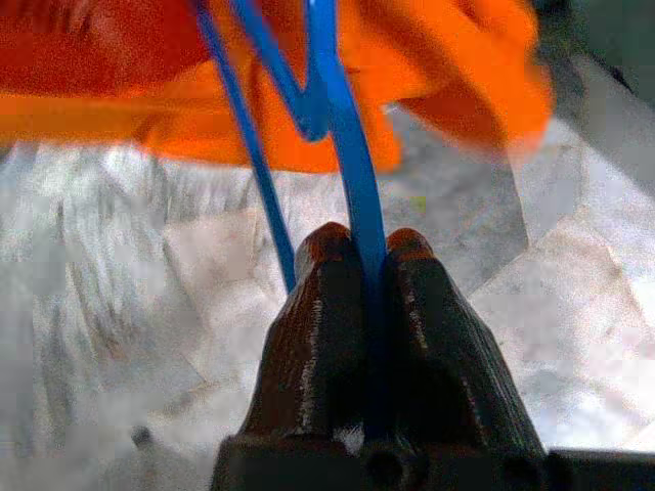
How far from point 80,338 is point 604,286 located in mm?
1160

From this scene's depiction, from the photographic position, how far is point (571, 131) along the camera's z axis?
825mm

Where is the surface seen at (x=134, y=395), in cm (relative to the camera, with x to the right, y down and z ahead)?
(-43.7, 34.9, 92.3)

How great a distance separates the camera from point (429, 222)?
83.8cm

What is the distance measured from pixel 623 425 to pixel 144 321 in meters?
0.964

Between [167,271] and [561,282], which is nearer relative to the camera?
[561,282]

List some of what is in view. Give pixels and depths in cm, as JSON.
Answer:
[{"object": "blue bar", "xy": [347, 153], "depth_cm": 8.4}]

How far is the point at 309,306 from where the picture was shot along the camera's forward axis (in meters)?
0.067

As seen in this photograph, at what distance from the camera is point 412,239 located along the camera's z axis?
0.085 meters

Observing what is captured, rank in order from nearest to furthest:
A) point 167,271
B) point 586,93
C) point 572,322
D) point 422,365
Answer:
point 422,365, point 572,322, point 586,93, point 167,271

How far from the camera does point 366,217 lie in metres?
0.082

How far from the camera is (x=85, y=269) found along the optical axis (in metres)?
1.131

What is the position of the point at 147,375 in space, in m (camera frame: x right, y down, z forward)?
(-0.410, 0.307, 0.931)

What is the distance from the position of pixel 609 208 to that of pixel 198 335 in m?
0.862

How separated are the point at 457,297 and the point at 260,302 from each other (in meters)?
0.859

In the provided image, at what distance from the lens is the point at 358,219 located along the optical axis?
0.082 meters

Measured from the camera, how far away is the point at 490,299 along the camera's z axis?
0.747m

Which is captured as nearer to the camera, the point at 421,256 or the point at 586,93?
the point at 421,256
